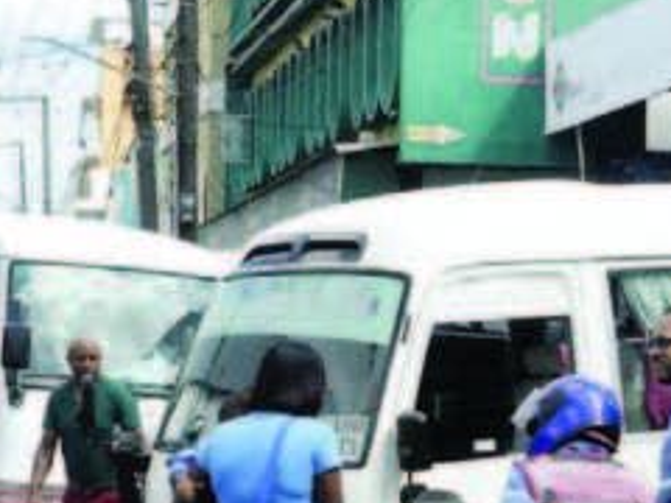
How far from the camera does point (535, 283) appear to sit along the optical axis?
30.4 feet

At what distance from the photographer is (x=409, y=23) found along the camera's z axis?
1173 inches

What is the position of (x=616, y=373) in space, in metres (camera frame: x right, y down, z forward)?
(1.39, 0.60, 9.37)

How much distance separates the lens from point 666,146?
30.6 meters

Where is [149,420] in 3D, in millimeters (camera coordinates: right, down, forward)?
(-1326, 1220, 13971)

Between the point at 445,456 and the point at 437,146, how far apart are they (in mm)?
20972

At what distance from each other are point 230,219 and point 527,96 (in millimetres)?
20721

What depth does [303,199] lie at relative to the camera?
37158mm

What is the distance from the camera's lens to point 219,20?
57.6m

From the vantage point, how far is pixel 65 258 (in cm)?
1477

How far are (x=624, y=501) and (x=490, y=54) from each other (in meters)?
24.7

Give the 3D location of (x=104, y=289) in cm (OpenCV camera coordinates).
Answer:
(-175, 29, 1490)

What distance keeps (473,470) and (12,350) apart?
5.49m

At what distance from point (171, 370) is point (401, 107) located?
1560cm

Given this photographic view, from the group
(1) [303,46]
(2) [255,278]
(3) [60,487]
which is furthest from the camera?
(1) [303,46]

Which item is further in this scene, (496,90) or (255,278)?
(496,90)

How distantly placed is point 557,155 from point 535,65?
1.45m

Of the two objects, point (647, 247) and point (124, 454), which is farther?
point (124, 454)

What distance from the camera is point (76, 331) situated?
14626 millimetres

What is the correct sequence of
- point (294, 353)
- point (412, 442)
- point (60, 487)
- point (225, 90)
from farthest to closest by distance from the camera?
1. point (225, 90)
2. point (60, 487)
3. point (412, 442)
4. point (294, 353)

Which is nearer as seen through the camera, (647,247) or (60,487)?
(647,247)

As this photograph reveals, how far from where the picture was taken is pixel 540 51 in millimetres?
29828

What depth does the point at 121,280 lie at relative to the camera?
15.0 m
